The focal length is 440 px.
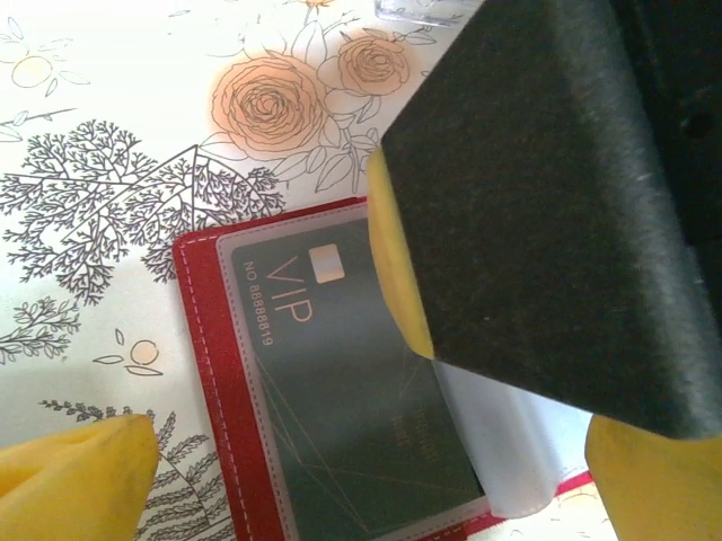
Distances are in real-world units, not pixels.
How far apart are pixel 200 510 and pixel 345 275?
0.245 ft

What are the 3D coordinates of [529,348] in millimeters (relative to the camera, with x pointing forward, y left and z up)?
(57, -21, -10)

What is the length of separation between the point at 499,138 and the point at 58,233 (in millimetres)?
133

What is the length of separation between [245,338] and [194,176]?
57 mm

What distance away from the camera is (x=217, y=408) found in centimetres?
11.9

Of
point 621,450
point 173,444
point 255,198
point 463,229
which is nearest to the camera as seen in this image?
point 463,229

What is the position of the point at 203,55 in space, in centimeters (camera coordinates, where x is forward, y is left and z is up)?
(15.4, 5.7, 7.6)

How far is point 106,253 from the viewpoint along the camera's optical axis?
13.1cm

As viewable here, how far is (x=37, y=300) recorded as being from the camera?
12.5 centimetres

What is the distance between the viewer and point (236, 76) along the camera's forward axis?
0.153 m

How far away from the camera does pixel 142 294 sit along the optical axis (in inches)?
5.10

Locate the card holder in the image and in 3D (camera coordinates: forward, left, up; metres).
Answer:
[220,372], at (0.121, 0.040, -0.028)

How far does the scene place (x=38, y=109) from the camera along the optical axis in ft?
0.461

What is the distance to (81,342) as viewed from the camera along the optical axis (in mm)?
124

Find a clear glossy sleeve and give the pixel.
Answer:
(496,451)

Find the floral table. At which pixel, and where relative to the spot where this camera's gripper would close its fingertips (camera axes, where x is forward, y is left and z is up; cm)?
(102, 136), offset (4.7, 8.7, 7.8)

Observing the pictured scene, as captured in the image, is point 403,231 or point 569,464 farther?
point 569,464

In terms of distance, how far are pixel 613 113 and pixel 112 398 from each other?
0.133m

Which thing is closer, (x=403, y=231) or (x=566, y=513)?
(x=403, y=231)

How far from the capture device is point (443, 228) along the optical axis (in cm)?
6.4
